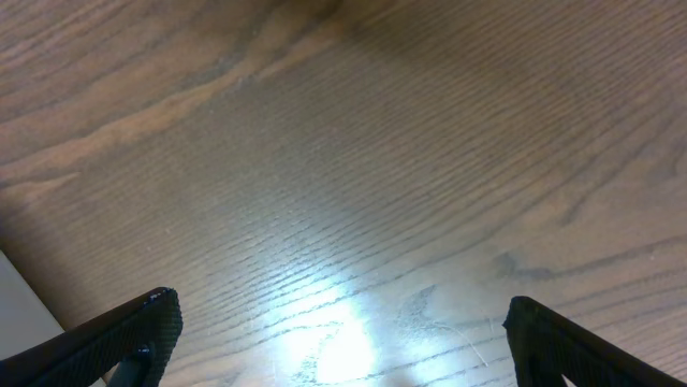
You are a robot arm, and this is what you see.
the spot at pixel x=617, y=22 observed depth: 22 cm
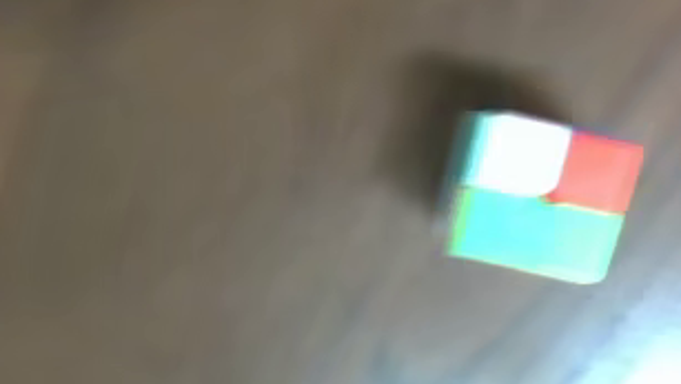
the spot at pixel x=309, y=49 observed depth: 30 cm
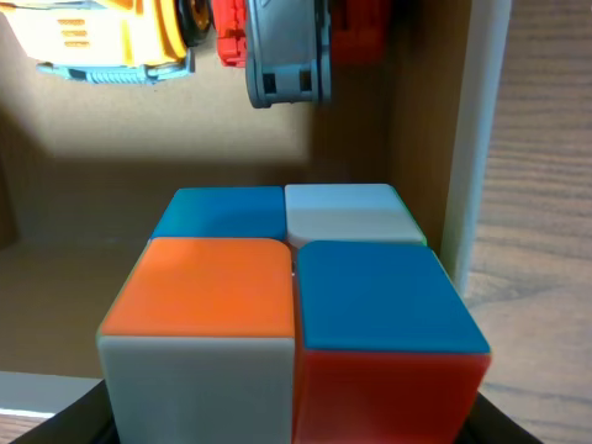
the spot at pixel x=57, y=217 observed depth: 20 cm
